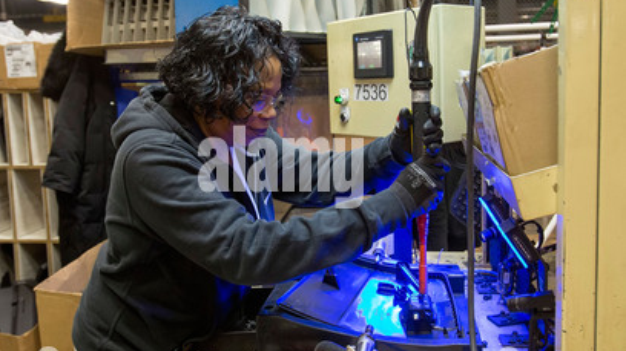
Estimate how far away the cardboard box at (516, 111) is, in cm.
81.7
